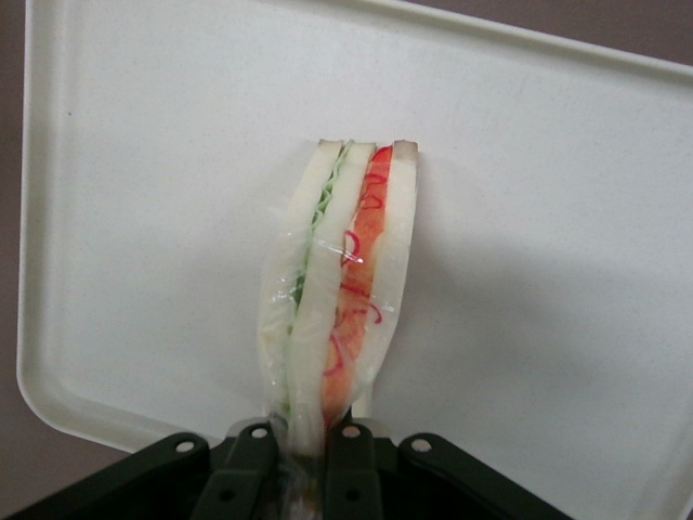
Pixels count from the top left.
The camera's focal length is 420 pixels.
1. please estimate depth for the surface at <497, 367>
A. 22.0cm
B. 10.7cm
A. 22.0cm
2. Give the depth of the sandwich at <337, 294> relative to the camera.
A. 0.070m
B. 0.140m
B. 0.140m
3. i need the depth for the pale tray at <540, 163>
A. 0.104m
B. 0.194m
B. 0.194m
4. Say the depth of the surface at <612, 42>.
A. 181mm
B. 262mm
A. 181mm
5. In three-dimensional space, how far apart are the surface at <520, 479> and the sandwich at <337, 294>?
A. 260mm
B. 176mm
B. 176mm
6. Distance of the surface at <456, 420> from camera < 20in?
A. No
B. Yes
B. Yes
